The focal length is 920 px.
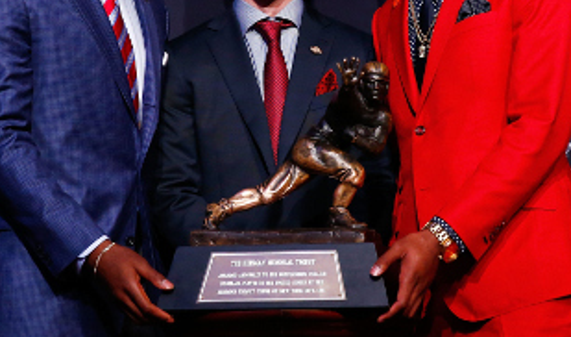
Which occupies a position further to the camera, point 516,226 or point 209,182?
point 209,182

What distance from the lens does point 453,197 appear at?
7.17 ft

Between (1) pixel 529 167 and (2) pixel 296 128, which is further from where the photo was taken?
(2) pixel 296 128

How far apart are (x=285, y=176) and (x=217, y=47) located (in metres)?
0.74

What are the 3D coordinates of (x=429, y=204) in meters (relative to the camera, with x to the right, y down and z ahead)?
(0.34, 0.08, 2.22)

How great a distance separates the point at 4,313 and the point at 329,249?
0.76 metres

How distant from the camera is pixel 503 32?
7.27ft

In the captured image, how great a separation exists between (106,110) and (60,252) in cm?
37

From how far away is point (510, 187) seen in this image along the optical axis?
2111mm

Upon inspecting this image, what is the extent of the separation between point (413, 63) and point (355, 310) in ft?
2.56

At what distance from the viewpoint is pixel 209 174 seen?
2.64m

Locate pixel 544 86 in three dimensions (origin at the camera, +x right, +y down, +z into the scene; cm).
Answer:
(61, -19, 217)

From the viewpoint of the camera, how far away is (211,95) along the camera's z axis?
2.67 metres

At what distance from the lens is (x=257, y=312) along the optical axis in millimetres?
1950

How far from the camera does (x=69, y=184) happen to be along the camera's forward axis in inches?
85.0

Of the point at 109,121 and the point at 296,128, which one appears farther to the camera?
the point at 296,128

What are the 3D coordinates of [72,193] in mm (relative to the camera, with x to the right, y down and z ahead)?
(-496, 58, 2156)

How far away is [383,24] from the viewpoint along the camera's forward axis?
8.52 ft

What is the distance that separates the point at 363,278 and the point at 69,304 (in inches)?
27.6

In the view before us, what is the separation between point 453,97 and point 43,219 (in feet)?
3.27

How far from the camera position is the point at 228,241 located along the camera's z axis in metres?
2.07
